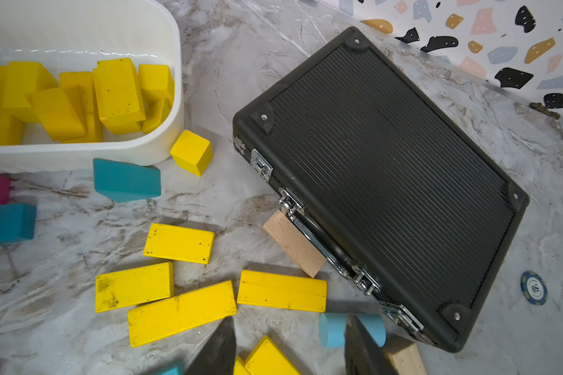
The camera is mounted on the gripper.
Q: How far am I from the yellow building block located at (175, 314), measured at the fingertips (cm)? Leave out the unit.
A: 16.6
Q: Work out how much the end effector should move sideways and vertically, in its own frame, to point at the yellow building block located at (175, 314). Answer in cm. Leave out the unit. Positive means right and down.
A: -10.7, 9.7
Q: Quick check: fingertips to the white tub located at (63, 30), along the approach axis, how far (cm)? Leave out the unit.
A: 23.1
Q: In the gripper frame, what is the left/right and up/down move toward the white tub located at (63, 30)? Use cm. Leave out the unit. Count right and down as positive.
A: -24.6, -12.7
